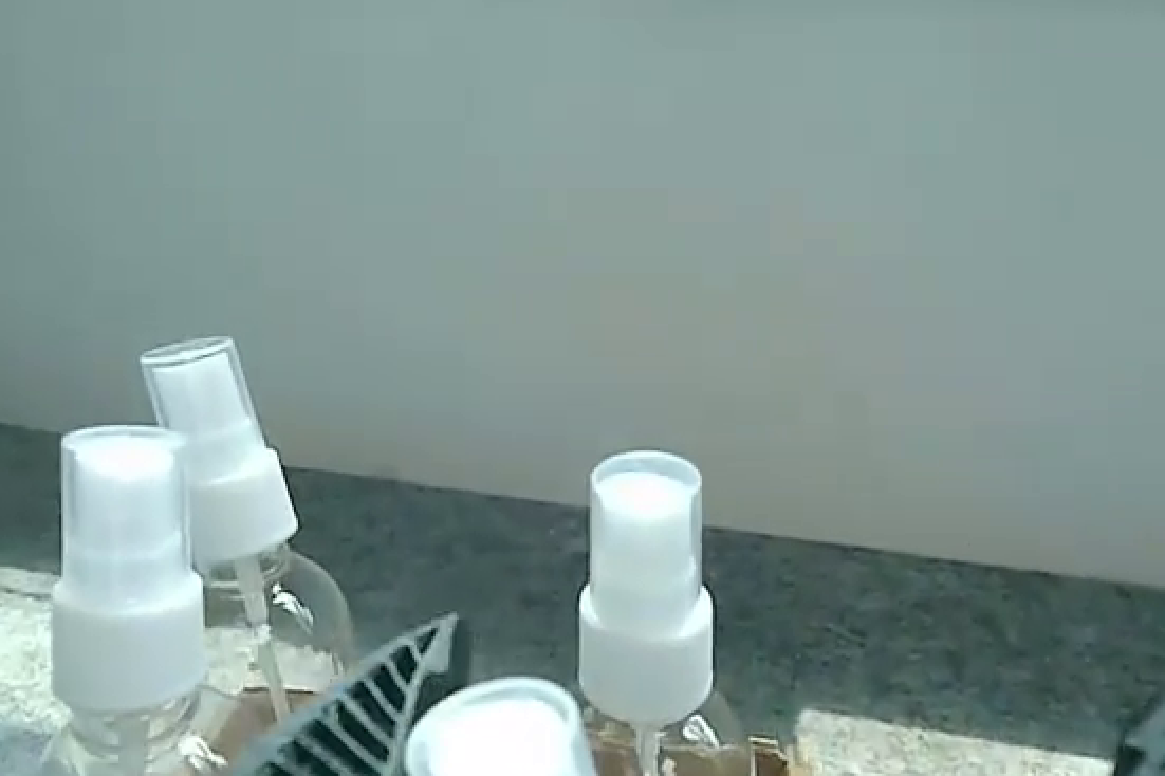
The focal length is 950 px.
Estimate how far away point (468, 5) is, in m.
0.330
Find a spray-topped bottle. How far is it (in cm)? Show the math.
Pixel: (275, 616)
Edge pixels: (211, 339), (291, 692)
Span in pixels = √((291 - 211)² + (692 - 339)²) = 362 px
Physical span ≈ 7.4 cm
Depth = focal length × physical span / span in pixels = 950 × 7.4 / 362 = 19.4 cm
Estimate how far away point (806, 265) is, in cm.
34.2
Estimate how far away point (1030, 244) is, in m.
0.321
